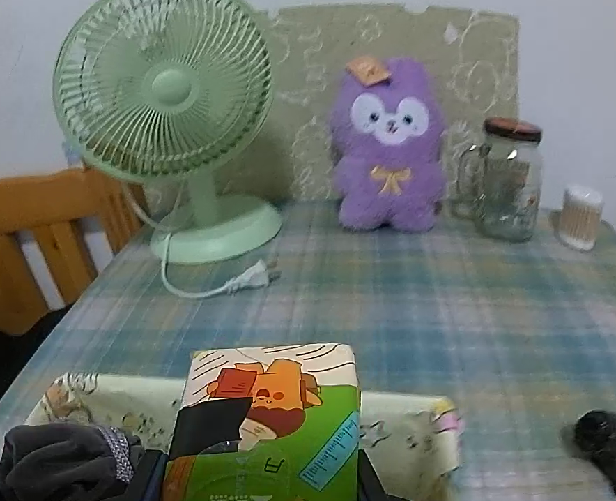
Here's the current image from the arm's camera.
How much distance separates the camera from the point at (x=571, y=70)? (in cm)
48.7 cm from the camera.
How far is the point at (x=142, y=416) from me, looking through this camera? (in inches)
Roughly 7.4 in from the viewpoint.
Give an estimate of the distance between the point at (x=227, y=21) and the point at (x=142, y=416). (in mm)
Just about 349 mm.
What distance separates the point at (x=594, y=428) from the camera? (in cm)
20.7 cm from the camera.
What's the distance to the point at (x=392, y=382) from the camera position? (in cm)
I'd say 30.5 cm.
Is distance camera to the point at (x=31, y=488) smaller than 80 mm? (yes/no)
No.
